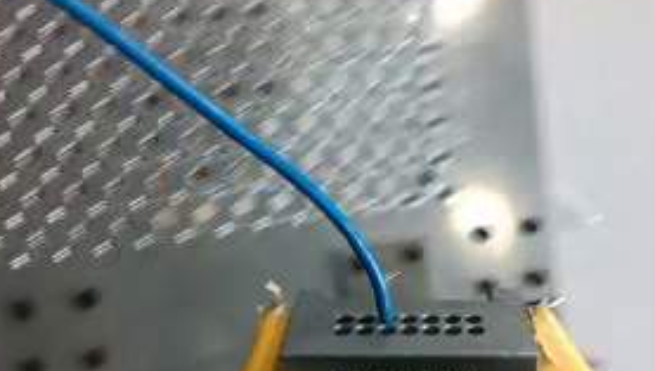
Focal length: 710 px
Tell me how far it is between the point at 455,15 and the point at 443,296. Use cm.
15.7 centimetres.
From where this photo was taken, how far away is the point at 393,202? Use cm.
39.3 centimetres.
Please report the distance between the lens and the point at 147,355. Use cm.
38.0 centimetres.
